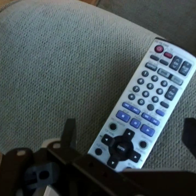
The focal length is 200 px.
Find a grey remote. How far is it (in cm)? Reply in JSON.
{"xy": [144, 107], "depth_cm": 20.3}
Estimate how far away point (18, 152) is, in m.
0.10
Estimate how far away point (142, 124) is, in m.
0.20
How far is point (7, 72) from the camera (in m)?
0.24
